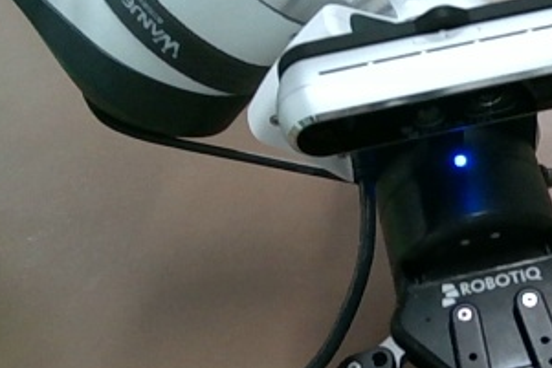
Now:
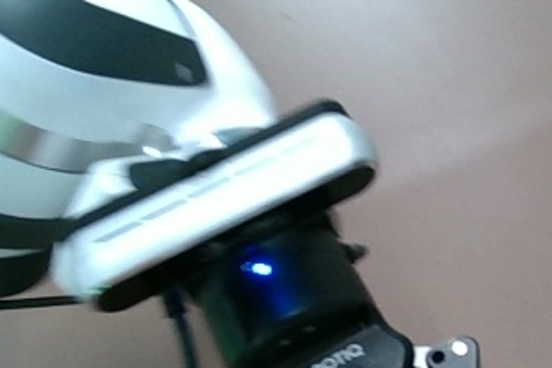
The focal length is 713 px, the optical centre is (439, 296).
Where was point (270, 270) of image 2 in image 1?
[466, 163]
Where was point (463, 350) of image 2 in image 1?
out of view
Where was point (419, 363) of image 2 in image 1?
out of view
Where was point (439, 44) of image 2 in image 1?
out of view
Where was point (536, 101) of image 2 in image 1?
out of view
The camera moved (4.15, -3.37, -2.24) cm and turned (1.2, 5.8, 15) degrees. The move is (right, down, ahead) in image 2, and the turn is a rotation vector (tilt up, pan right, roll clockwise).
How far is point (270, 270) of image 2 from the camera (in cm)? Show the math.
Match in image 1: (466, 163)
Lens distortion: small
With the camera's turn undone = (466, 163) rotated by (-1.2, -5.8, -15) degrees = (361, 185)
Parallax in x = 361 - 270 = 91 px
Pixels from centre = 361 - 439 = -78 px
Depth = (focal length * move right - pixels from centre * move ahead) / parallax = (713 * 4.15 - (-78) * (-2.24)) / 91 = (2958.95 - 174.72) / 91 = 2784.23 / 91 = 30.6 cm
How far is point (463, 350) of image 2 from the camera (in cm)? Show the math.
Match in image 1: out of view, so can't triangulate
Depth ~ 30.2 cm
